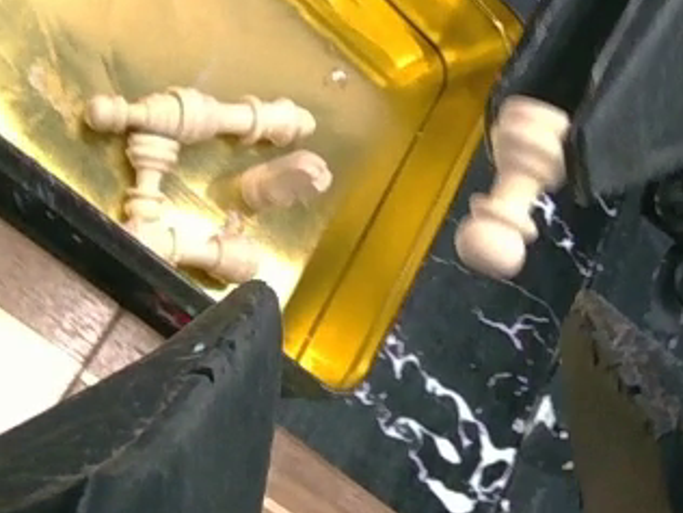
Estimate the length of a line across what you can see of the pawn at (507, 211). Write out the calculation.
Physical span: about 2.9 cm
Opposite edges: (486, 273), (544, 105)
Span in the image = sqrt((544 - 486)^2 + (273 - 105)^2) = 178 px
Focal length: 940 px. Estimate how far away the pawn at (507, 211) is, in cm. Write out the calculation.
Depth = focal length * physical span / span in the image = 940 * 2.9 / 178 = 15.3 cm
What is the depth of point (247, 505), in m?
0.116
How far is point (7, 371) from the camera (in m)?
0.249
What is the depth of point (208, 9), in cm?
33.2
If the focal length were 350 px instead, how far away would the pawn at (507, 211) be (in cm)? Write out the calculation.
Depth = focal length * physical span / span in the image = 350 * 2.9 / 178 = 5.7 cm
